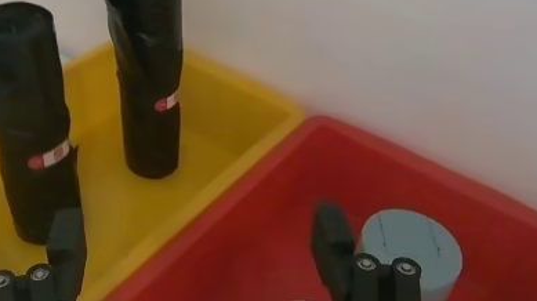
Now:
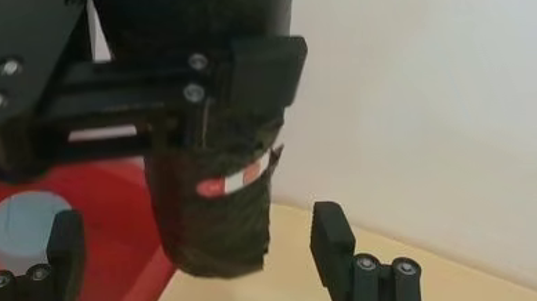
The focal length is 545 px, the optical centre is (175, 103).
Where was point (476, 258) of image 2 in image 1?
out of view
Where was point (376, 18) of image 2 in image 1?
out of view
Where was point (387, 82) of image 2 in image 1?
out of view
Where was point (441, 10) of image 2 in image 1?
out of view
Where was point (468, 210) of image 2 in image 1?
out of view
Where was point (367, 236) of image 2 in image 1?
out of view
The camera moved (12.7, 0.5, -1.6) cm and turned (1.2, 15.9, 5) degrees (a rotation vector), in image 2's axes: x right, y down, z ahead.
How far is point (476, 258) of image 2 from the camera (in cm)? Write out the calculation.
In image 1: out of view, so can't triangulate
Depth ≈ 31.0 cm
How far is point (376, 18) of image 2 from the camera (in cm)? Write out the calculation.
In image 1: out of view, so can't triangulate
Depth ≈ 27.5 cm
